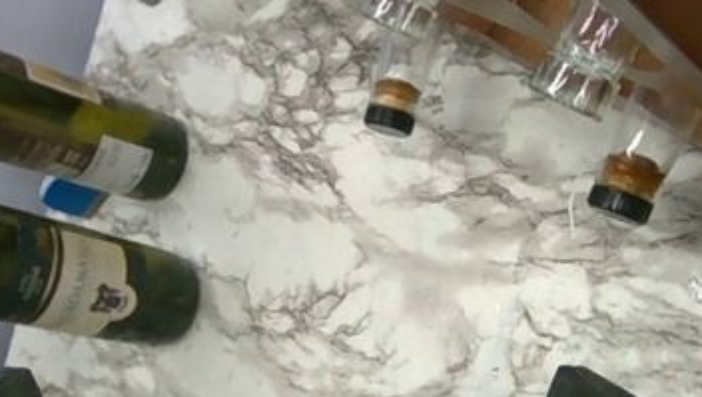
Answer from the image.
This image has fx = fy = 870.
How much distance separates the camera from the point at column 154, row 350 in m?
0.67 m.
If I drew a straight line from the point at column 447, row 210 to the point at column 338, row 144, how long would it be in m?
0.11 m.
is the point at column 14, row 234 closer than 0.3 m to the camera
Nope.
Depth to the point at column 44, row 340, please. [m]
0.77 m.
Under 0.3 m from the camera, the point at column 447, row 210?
Nope.
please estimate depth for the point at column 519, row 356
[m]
0.46 m.
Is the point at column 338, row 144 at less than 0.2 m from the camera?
Nope.
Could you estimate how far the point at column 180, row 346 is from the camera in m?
0.65 m.
